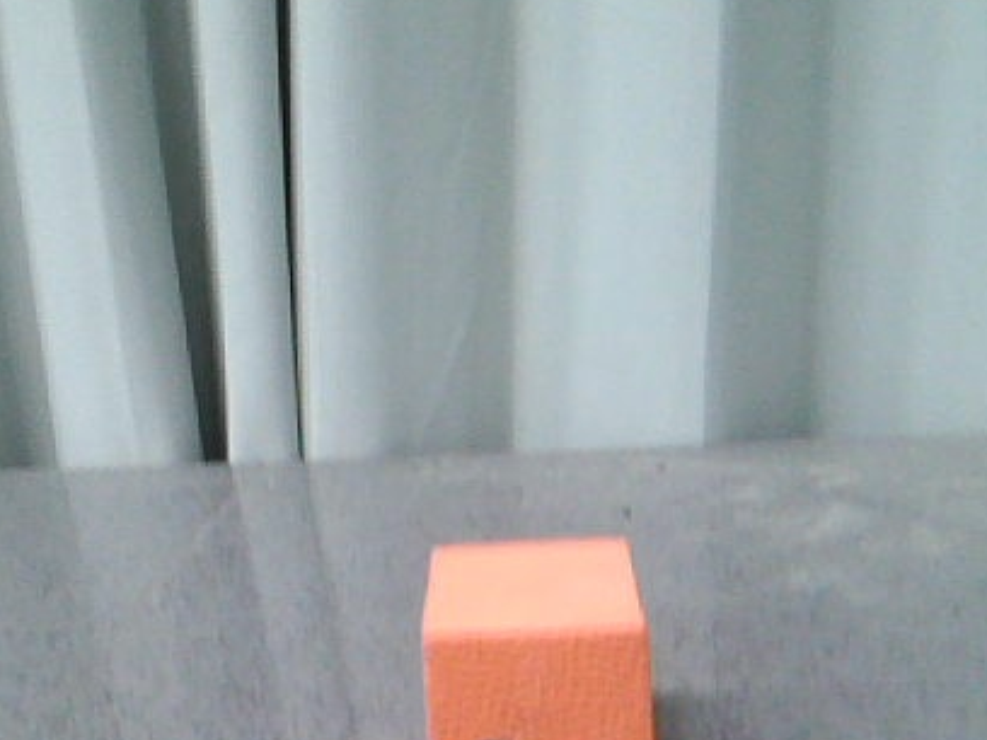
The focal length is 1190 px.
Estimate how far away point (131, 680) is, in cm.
42.8
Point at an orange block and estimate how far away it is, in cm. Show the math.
Position in the image: (535, 622)
Endpoints: (429, 693), (649, 680)
Apparent span = sqrt((649 - 429)**2 + (693 - 680)**2) = 220 px
Physical span ~ 5.7 cm
Distance = focal length * physical span / apparent span = 1190 * 5.7 / 220 = 30.8 cm
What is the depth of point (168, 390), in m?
0.690
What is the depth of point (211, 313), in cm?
68.7
